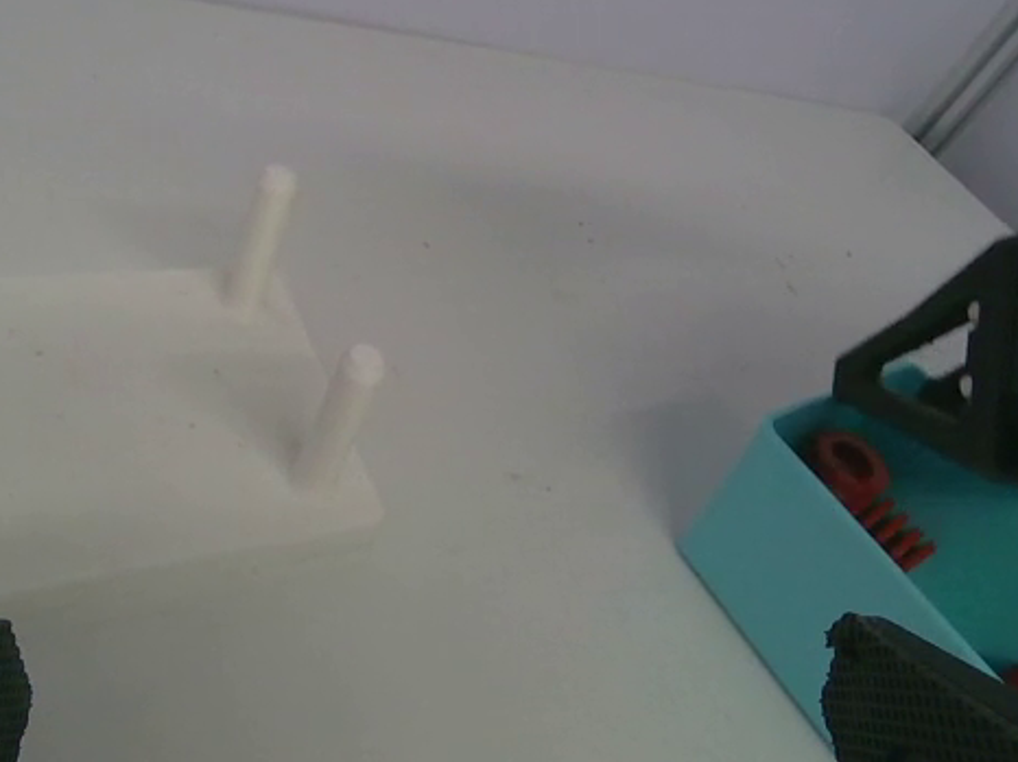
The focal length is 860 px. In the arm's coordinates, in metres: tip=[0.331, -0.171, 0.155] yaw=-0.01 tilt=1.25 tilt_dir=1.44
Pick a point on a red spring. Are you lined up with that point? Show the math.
Red spring: pixel (846, 461)
Where the gripper would land if it went straight down: below the picture
Offset right in the picture: about 0.198 m
Offset up in the picture: about 0.152 m
Picture right, in the arm's axes = (cos(yaw), sin(yaw)) = (cos(-0.01), sin(-0.01)) = (1.000, -0.010)
Picture up, in the arm's axes = (-sin(yaw), cos(yaw)) = (0.010, 1.000)
Move = offset right * picture right + offset up * picture up = 0.198 * (1.000, -0.010) + 0.152 * (0.010, 1.000) = (0.200, 0.150) m
Goal = tip + move = (0.331, -0.171) + (0.200, 0.150) = (0.531, -0.021) m
Length of the move = sqrt(0.200^2 + 0.150^2) = 0.250 m
Lined up (within 0.02 m)? 0.250 >= 0.02, so no
